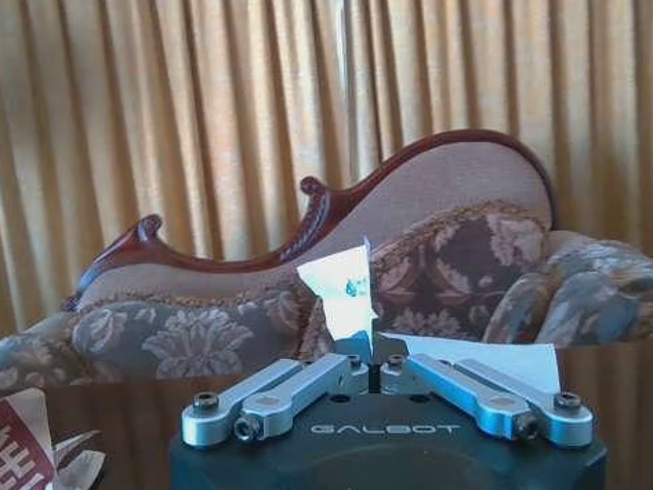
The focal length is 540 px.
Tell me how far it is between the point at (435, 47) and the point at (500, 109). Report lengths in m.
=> 0.39 meters.
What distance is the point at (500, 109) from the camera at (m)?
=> 2.29 meters.
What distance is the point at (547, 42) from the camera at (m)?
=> 2.21 meters.
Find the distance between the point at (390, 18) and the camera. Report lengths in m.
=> 2.22 meters.
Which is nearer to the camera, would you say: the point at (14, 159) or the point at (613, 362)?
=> The point at (613, 362).
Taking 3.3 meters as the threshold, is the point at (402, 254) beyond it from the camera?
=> No.
